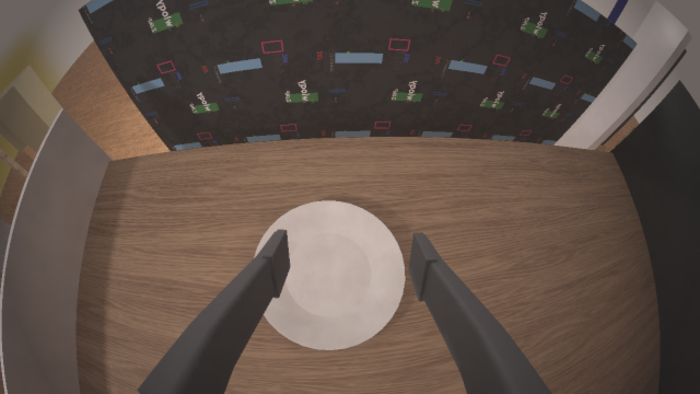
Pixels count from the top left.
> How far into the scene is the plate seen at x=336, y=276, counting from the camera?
0.403 m.
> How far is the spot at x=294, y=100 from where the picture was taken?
0.711 m.
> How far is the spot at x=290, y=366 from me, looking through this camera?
0.337 m.
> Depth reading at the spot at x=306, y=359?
0.344 m.
